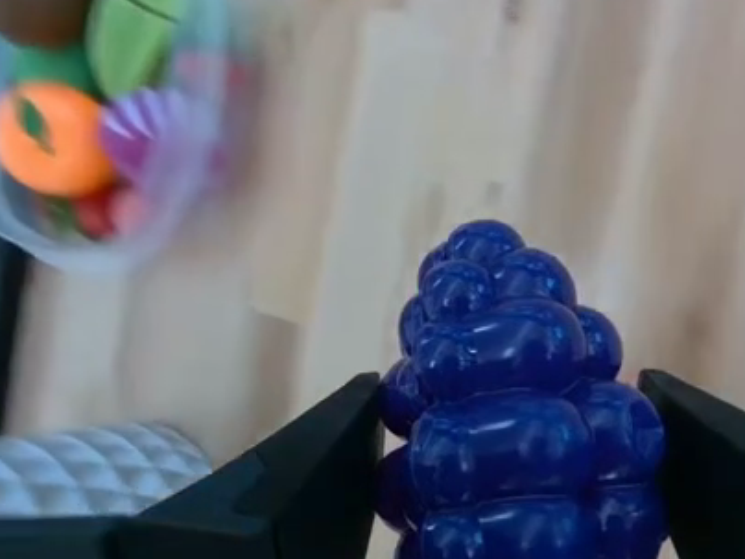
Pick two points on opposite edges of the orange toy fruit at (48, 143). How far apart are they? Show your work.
True size ≈ 5.1 cm
Opposite edges: (37, 83), (58, 195)
Size in pixels = √((58 - 37)² + (195 - 83)²) = 114 px
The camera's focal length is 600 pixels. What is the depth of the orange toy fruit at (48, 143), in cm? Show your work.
Depth = focal length · true size / size in pixels = 600 · 5.1 / 114 = 26.8 cm
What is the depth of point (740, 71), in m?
0.202
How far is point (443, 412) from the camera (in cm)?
8.0
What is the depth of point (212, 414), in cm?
30.6
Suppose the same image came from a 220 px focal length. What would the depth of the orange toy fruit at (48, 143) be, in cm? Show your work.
Depth = focal length · true size / size in pixels = 220 · 5.1 / 114 = 9.8 cm
